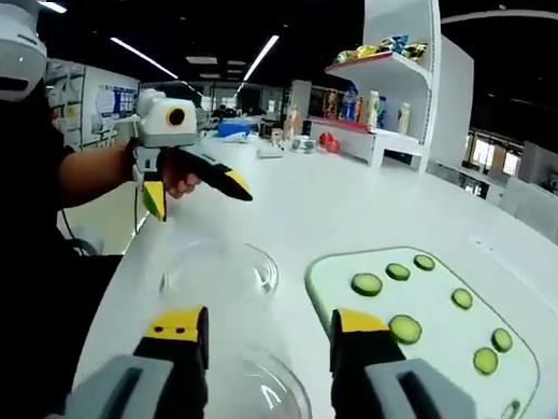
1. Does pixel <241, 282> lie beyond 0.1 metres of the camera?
Yep.
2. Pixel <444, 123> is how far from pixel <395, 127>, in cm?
189.2 centimetres.
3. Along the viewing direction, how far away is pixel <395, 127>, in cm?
109.1 centimetres.
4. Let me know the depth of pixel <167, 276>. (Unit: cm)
20.3 centimetres.
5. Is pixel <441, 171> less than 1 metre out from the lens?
Nope.
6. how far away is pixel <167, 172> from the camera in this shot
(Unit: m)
0.303 metres.
